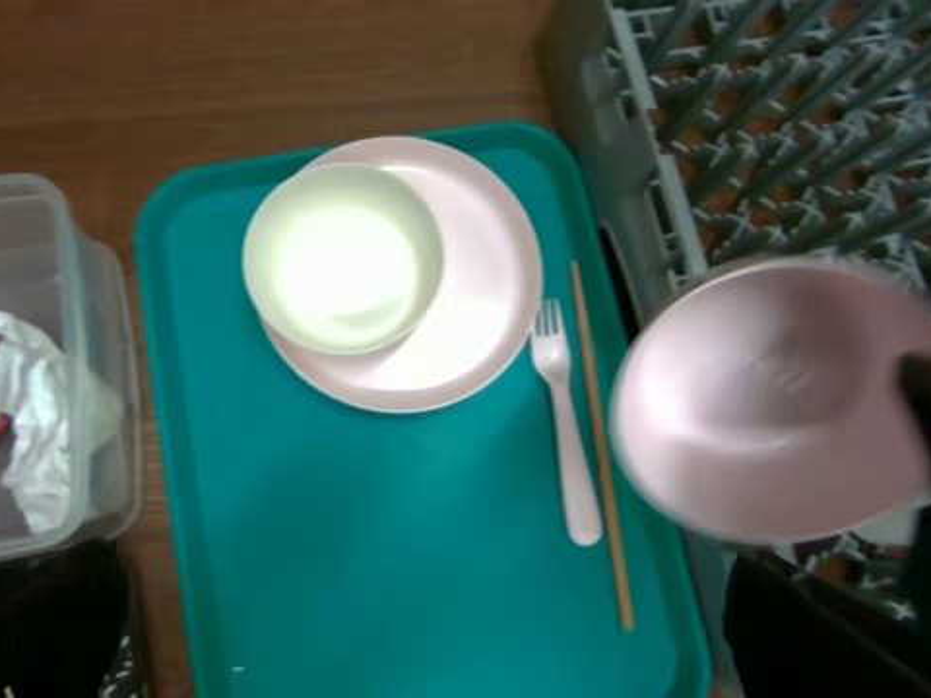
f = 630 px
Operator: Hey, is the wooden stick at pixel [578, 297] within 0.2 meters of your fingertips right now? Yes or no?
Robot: No.
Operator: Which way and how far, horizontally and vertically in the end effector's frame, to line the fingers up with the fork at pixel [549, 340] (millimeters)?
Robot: Right: 81 millimeters, down: 107 millimeters.
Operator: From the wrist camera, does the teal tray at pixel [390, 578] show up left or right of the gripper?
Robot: Left.
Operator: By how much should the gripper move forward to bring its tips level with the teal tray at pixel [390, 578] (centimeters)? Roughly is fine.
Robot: About 22 centimeters.
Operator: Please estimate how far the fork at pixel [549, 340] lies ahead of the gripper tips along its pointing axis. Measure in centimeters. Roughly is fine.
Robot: About 31 centimeters.
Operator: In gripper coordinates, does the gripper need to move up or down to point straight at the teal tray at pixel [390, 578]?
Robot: Down.
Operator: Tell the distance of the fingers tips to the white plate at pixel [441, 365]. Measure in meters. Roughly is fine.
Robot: About 0.32 meters.
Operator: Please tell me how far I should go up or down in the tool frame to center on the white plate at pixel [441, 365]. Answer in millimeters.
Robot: Down: 118 millimeters.
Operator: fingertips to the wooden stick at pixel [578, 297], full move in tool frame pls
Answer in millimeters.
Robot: Right: 103 millimeters, down: 85 millimeters, forward: 333 millimeters.
